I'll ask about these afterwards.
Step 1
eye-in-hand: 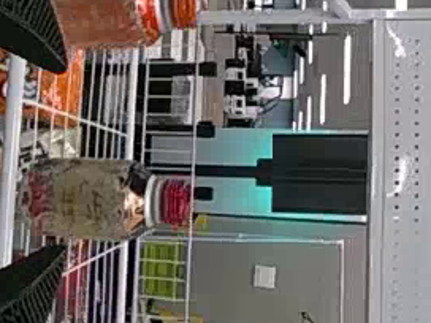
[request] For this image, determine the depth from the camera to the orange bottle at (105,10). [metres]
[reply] ~0.262 m
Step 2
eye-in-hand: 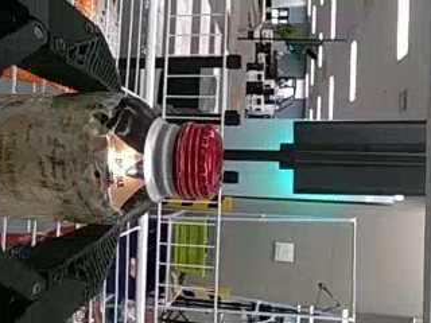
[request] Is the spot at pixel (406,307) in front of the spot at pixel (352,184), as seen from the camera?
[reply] No
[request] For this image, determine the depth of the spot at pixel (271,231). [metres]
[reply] ~1.912 m
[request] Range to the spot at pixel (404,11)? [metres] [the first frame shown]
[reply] ~0.472 m
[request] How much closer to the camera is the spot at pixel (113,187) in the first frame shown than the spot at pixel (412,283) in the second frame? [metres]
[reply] 1.502 m
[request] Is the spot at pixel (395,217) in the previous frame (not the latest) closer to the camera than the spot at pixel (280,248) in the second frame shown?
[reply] Yes
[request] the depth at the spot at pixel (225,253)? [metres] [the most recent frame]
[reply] ~1.975 m
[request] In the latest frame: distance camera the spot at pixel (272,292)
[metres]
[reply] ~1.886 m
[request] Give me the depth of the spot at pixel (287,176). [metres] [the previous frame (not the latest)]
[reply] ~1.357 m
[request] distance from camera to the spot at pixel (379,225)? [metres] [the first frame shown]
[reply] ~0.459 m
